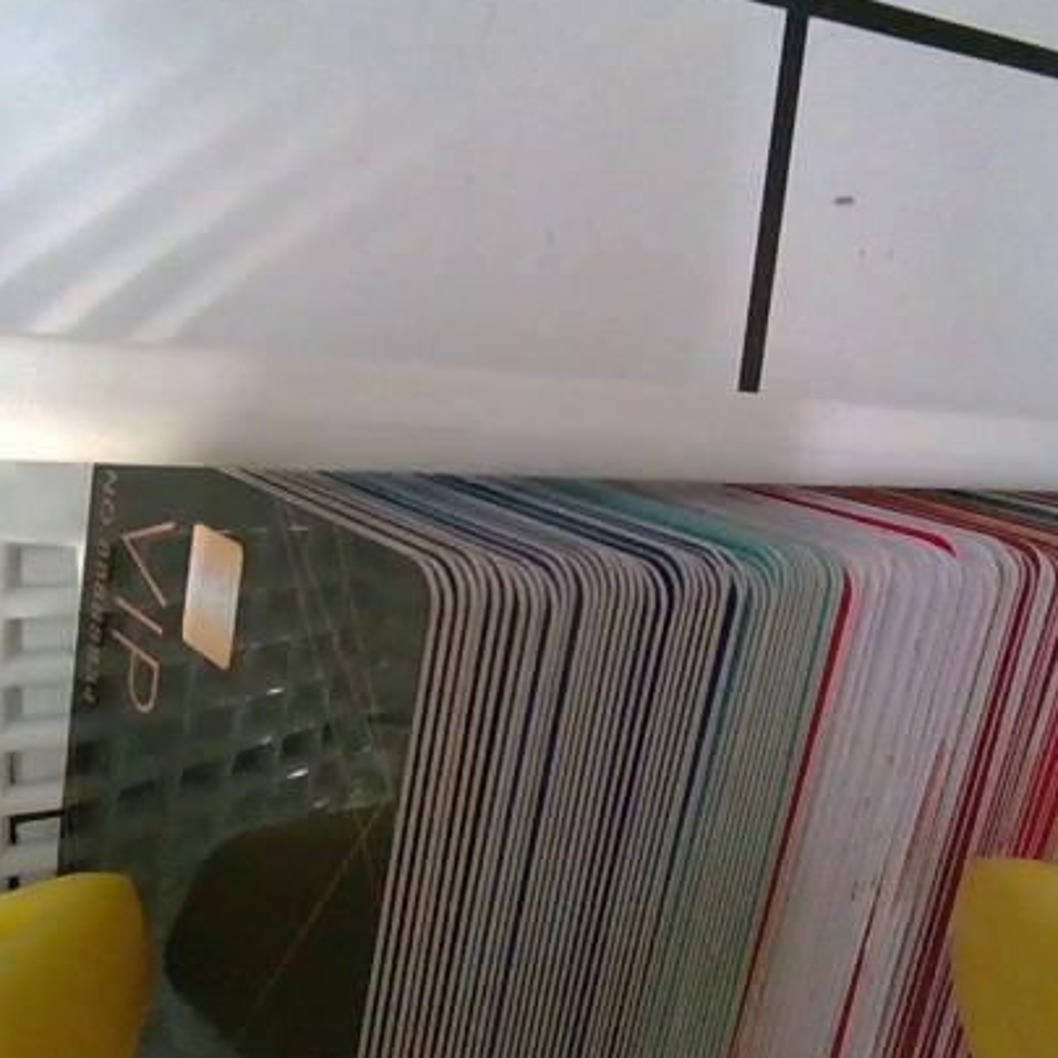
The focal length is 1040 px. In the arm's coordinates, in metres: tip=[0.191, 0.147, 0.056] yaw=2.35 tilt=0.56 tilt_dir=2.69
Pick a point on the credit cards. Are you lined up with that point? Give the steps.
Credit cards: at (730, 785)
Where the gripper would land: (539, 916)
Offset right in the image ≈ 0.011 m
Offset up in the image ≈ 0.016 m
Image right, in the arm's axes = (cos(yaw), sin(yaw)) = (cos(2.35), sin(2.35)) = (-0.703, 0.711)
Image up, in the arm's axes = (-sin(yaw), cos(yaw)) = (-0.711, -0.703)
Move = offset right * image right + offset up * image up = 0.011 * (-0.703, 0.711) + 0.016 * (-0.711, -0.703) = (-0.019, -0.003) m
Target = tip + move = (0.191, 0.147) + (-0.019, -0.003) = (0.172, 0.144) m
Length of the move = sqrt((-0.019)^2 + (-0.003)^2) = 0.019 m
Lined up (within 0.02 m)? 0.019 < 0.02, so yes
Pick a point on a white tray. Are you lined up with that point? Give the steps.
White tray: at (466, 408)
Where the gripper would land: (539, 916)
Offset right in the image ≈ -0.003 m
Offset up in the image ≈ 0.047 m
Image right, in the arm's axes = (cos(yaw), sin(yaw)) = (cos(2.35), sin(2.35)) = (-0.703, 0.711)
Image up, in the arm's axes = (-sin(yaw), cos(yaw)) = (-0.711, -0.703)
Move = offset right * image right + offset up * image up = -0.003 * (-0.703, 0.711) + 0.047 * (-0.711, -0.703) = (-0.031, -0.035) m
Target = tip + move = (0.191, 0.147) + (-0.031, -0.035) = (0.160, 0.112) m
Length of the move = sqrt((-0.031)^2 + (-0.035)^2) = 0.047 m
Lined up (within 0.02 m)? 0.047 >= 0.02, so no
